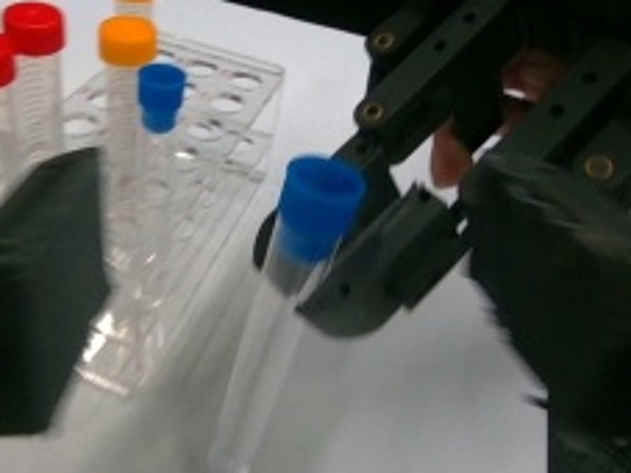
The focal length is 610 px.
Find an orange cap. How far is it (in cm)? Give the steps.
Position in the image: (123, 31)
Opposite edges: (101, 41), (154, 41)
Apparent size = 154 − 101 = 53 px
Physical size ≈ 1.8 cm
Distance from the camera = focal length × physical size ÷ apparent size = 610 × 1.8 ÷ 53 = 20.7 cm
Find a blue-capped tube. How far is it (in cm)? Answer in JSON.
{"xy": [326, 182], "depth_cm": 13.1}
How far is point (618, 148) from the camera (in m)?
0.118
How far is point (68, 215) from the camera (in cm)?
8.1
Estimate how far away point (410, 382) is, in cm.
25.1
